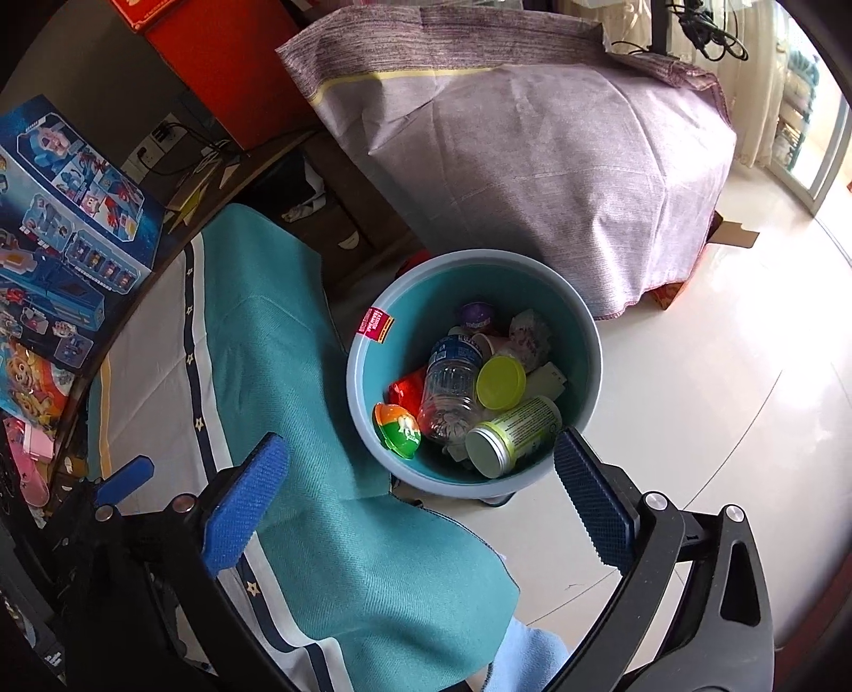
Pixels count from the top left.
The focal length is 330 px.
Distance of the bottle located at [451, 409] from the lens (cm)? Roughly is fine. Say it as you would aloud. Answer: thirty-one centimetres
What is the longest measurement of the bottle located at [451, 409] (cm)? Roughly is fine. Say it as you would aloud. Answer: twelve centimetres
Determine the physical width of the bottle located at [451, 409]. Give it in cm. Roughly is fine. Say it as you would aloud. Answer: five centimetres
